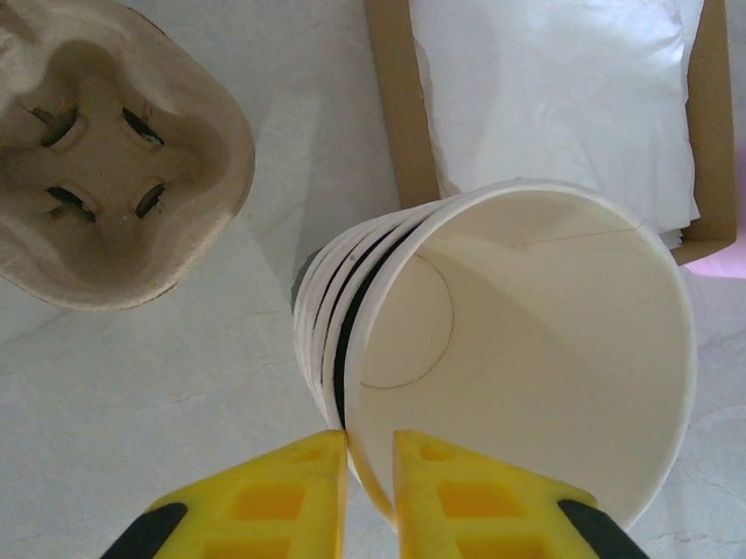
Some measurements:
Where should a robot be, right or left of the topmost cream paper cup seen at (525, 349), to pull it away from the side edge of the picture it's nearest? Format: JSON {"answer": "left"}
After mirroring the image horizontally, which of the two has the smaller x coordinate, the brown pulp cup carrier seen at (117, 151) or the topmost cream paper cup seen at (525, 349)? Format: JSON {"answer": "the topmost cream paper cup"}
